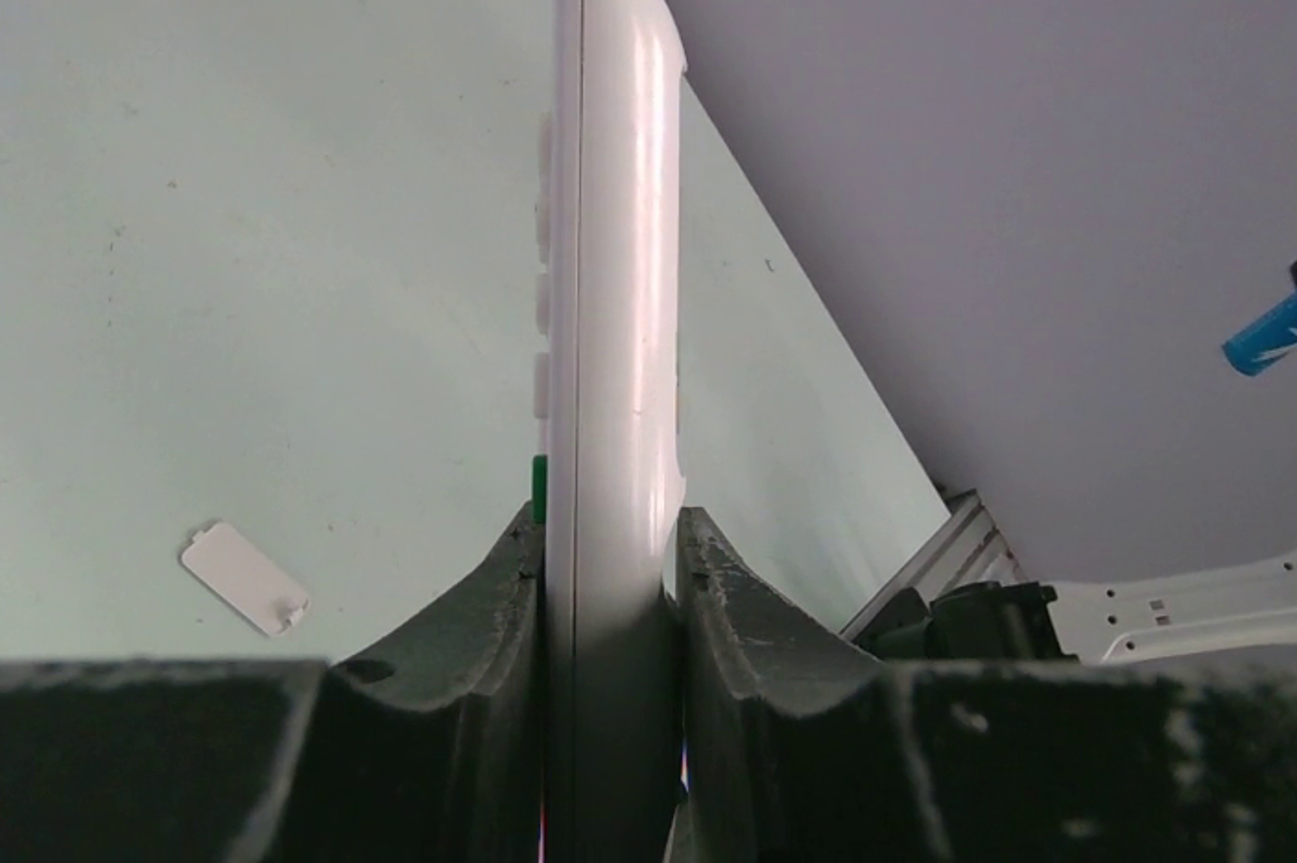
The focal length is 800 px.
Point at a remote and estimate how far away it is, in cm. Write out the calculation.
Position in the image: (618, 255)
Opposite edges: (549, 420), (676, 420)
Size in pixels = 676 - 549 = 127 px
Actual size ≈ 1.7 cm
Distance = focal length × actual size / size in pixels = 800 × 1.7 / 127 = 10.7 cm
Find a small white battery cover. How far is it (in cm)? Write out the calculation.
Position in the image: (244, 576)
Opposite edges: (193, 535), (298, 623)
Size in pixels = √((298 - 193)² + (623 - 535)²) = 137 px
Actual size ≈ 6.5 cm
Distance = focal length × actual size / size in pixels = 800 × 6.5 / 137 = 38.0 cm
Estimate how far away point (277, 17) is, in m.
0.55
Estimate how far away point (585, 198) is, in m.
0.10
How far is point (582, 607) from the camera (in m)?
0.10
